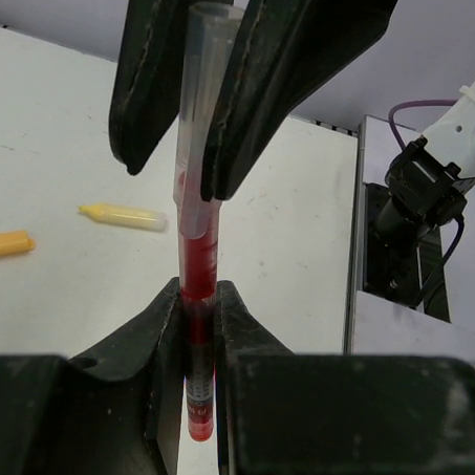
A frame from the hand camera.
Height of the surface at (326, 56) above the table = 34.0 cm
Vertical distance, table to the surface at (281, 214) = 0.0 cm
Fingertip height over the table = 25.8 cm
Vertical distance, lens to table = 38.3 cm
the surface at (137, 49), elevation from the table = 35.0 cm
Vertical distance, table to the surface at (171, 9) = 35.5 cm
